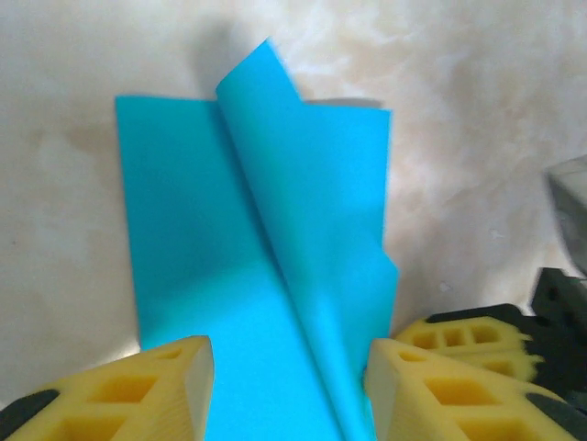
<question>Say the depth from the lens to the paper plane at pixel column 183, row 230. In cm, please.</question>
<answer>10.4</answer>
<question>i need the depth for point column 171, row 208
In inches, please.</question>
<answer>4.0</answer>
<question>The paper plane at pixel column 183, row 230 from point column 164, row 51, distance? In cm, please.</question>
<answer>4.8</answer>
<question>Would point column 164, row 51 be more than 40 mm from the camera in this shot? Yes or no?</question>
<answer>yes</answer>
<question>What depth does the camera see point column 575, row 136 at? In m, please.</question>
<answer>0.251</answer>
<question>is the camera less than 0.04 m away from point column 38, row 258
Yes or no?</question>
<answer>no</answer>
